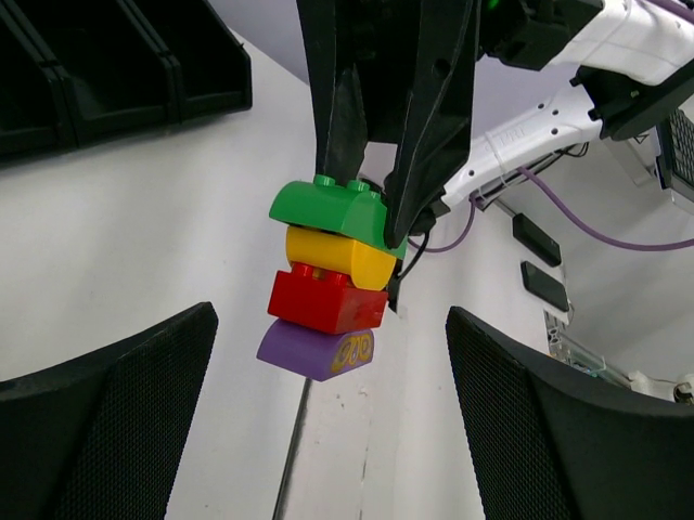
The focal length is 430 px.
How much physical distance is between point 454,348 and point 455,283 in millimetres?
638

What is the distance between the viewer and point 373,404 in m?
0.531

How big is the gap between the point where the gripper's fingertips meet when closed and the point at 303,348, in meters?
0.026

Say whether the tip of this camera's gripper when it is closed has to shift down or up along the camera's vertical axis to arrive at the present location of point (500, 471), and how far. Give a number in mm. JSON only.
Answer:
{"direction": "down", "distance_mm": 31}

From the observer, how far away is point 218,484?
1.278ft

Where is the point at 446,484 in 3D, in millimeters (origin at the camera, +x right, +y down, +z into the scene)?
(132, 292, 553)

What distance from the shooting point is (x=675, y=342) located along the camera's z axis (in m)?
1.457

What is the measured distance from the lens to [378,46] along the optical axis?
0.201 metres

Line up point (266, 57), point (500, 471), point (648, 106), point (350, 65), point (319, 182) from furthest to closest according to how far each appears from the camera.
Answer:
point (266, 57) → point (648, 106) → point (350, 65) → point (319, 182) → point (500, 471)

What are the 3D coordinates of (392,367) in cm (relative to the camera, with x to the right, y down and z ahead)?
(6.3, 14.3, 57.9)

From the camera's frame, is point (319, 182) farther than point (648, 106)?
No

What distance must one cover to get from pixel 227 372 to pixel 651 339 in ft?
5.173

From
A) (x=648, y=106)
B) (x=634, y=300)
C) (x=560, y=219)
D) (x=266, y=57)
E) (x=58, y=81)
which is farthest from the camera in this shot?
(x=634, y=300)

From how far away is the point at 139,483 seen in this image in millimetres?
98

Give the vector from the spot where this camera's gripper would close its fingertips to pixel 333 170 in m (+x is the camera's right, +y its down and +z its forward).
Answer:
(0.000, -0.063, 0.061)

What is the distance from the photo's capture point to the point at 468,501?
563mm

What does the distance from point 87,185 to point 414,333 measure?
1.522 feet

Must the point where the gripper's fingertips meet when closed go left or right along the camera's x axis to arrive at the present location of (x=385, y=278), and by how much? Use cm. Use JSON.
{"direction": "right", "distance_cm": 2.5}

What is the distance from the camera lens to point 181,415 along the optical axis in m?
0.122

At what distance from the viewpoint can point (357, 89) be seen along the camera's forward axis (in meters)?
0.219

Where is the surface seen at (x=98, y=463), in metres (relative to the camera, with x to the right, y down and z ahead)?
(-0.048, 0.039, 0.082)

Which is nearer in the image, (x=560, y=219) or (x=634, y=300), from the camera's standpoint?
(x=560, y=219)

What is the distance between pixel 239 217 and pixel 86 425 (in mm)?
472

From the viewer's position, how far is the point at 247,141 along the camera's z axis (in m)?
0.600

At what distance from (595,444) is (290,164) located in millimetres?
607

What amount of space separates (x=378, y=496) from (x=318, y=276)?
410 millimetres

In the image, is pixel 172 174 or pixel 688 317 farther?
pixel 688 317
